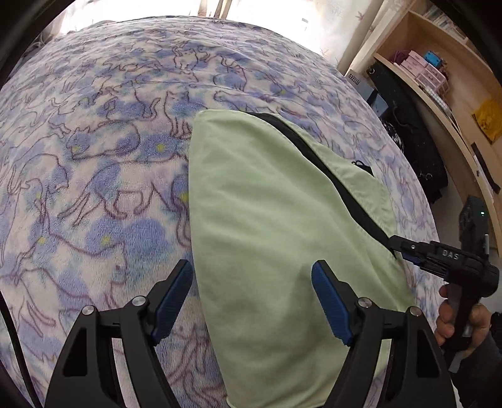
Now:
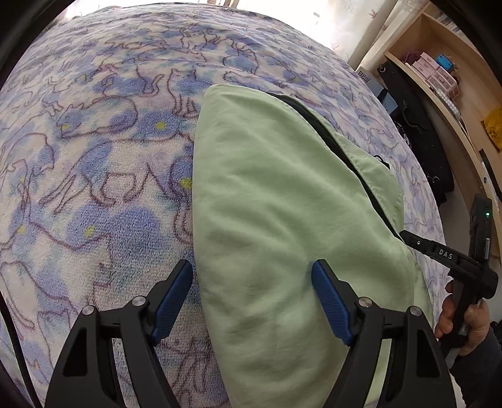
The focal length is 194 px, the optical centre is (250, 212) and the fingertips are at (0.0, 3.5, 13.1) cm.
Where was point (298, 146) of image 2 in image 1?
[275, 158]
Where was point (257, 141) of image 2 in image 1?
[237, 159]
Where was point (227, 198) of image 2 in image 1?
[215, 209]
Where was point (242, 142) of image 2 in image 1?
[224, 161]
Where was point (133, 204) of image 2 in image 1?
[142, 216]
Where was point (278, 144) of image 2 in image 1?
[255, 159]
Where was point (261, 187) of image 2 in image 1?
[242, 199]
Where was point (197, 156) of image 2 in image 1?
[191, 175]
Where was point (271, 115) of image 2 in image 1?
[250, 134]
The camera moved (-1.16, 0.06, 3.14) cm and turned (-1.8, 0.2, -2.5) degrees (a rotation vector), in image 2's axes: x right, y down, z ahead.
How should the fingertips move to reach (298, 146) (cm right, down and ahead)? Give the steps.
In image 1: (275, 158)
Lens distortion: too large to triangulate
Depth by eye ≈ 14.2 cm
Right of the camera ≈ 3.8 cm
Down from the camera ≈ -5.2 cm
Offset = (right, down, depth) − fingertips = (3.8, -5.2, 14.2) − (0.0, 3.5, 13.1) = (3.8, -8.7, 1.1) cm
Between the fingers? no
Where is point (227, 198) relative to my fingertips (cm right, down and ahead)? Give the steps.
In image 1: (215, 209)
Lens distortion: too large to triangulate
Depth by eye ≈ 11.1 cm
Right of the camera = (x − centre x) × depth / focal length = (227 − 250) × 11.1 / 194 = -1.3 cm
Down from the camera = (y − centre y) × depth / focal length = (198 − 212) × 11.1 / 194 = -0.8 cm
Offset = (right, down, depth) − fingertips = (-1.3, -0.8, 11.1) − (0.0, 3.5, 13.1) = (-1.3, -4.3, -2.0) cm
Between the fingers? no
